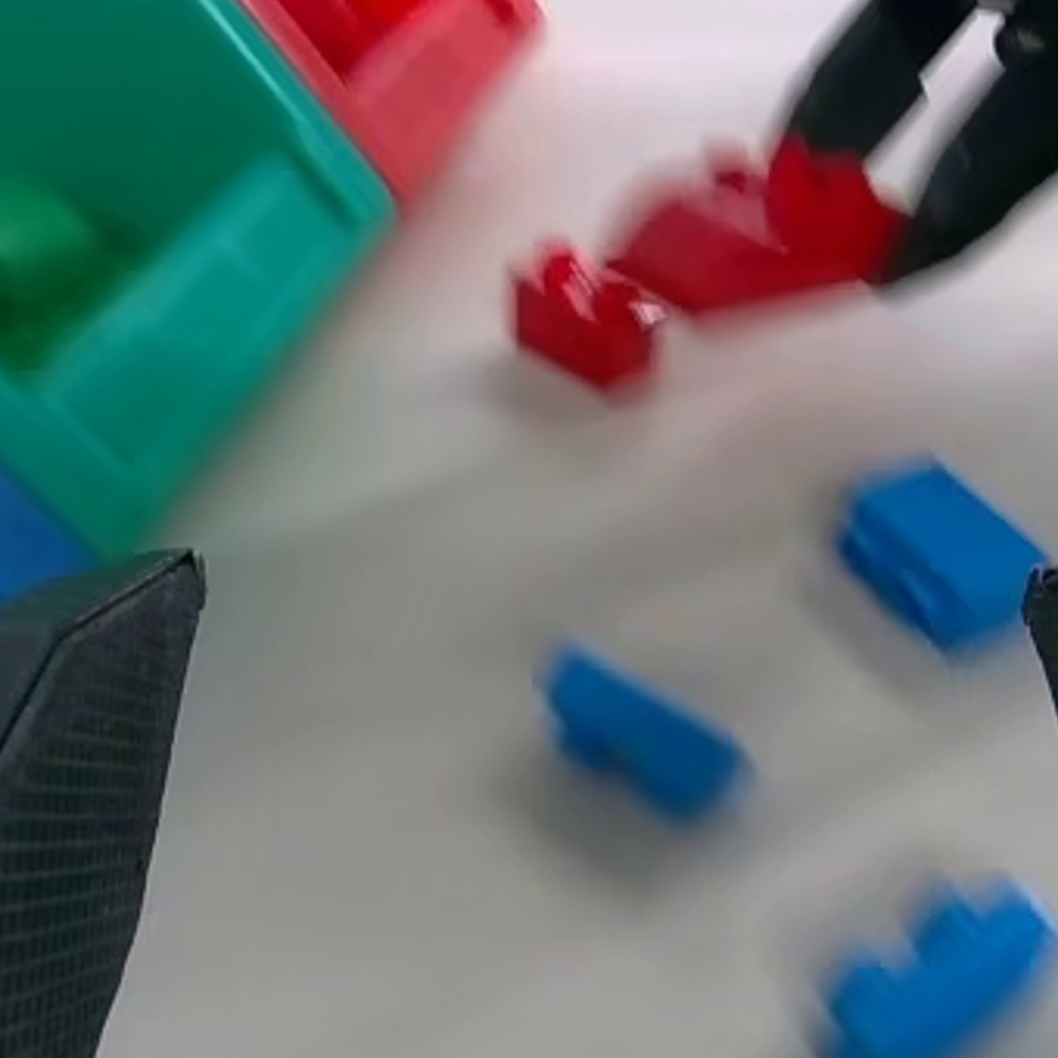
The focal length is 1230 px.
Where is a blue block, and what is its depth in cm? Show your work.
Position in the image: (633, 735)
Edge pixels: (547, 687), (732, 796)
Size in pixels = √((732 - 547)² + (796 - 687)²) = 215 px
Physical size ≈ 3.2 cm
Depth = focal length · physical size / size in pixels = 1230 · 3.2 / 215 = 18.3 cm
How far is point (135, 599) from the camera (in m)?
0.087
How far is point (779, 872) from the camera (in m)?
0.178
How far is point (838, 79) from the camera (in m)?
0.275
